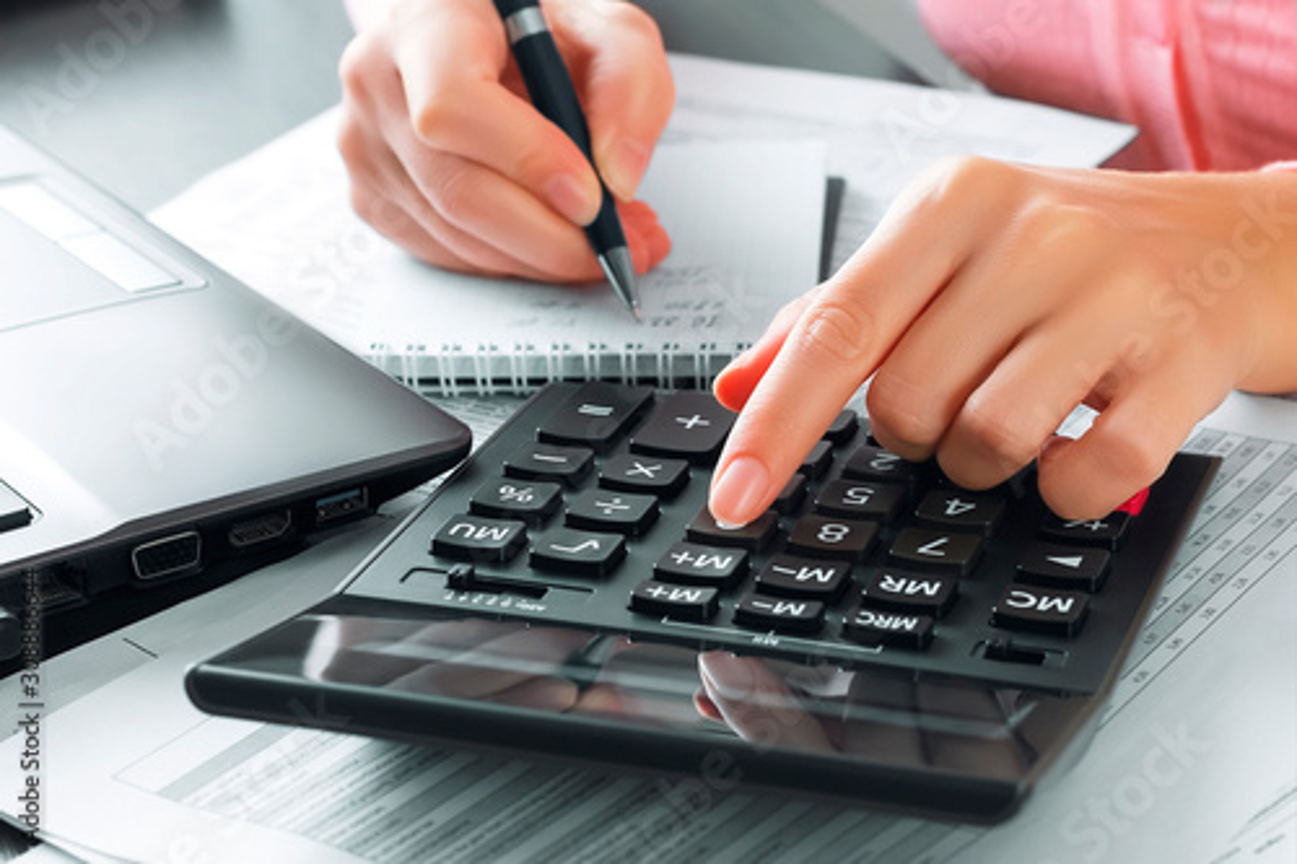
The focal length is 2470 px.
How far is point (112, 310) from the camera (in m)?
0.560
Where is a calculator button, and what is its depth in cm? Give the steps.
Pixel: (595, 416)
Endpoints: (538, 437), (652, 393)
Size in the image = sqrt((652 - 538)**2 + (437 - 393)**2) = 122 px
Physical size ~ 2.6 cm
Depth = focal length * physical size / size in the image = 2470 * 2.6 / 122 = 52.6 cm
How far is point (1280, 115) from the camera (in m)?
0.730
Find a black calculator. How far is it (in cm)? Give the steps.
Pixel: (725, 616)
Endpoints: (203, 662), (1137, 616)
Size in the image = sqrt((1137 - 203)**2 + (662 - 616)**2) = 935 px
Physical size ~ 16.9 cm
Depth = focal length * physical size / size in the image = 2470 * 16.9 / 935 = 44.6 cm
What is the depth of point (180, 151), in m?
0.764
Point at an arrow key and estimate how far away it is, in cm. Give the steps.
Pixel: (1064, 566)
Endpoints: (1018, 564), (1106, 569)
Size in the image = sqrt((1106 - 1018)**2 + (569 - 564)**2) = 88 px
Physical size ~ 1.6 cm
Depth = focal length * physical size / size in the image = 2470 * 1.6 / 88 = 44.9 cm
